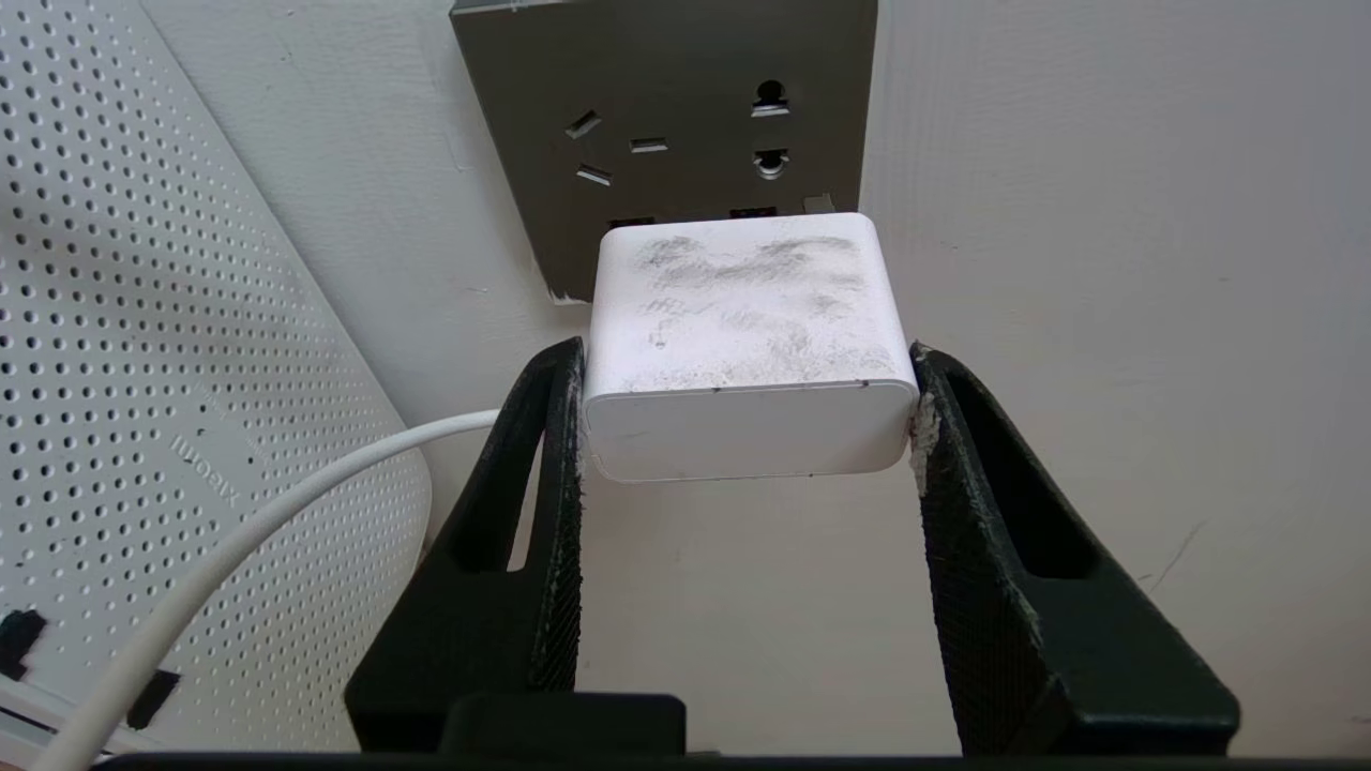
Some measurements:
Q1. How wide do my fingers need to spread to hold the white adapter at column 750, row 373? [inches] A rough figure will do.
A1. 2

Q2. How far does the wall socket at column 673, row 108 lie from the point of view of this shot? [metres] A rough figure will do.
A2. 0.14

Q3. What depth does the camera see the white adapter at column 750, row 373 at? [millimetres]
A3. 122

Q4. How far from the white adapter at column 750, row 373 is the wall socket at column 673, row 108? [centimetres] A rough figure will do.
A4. 6

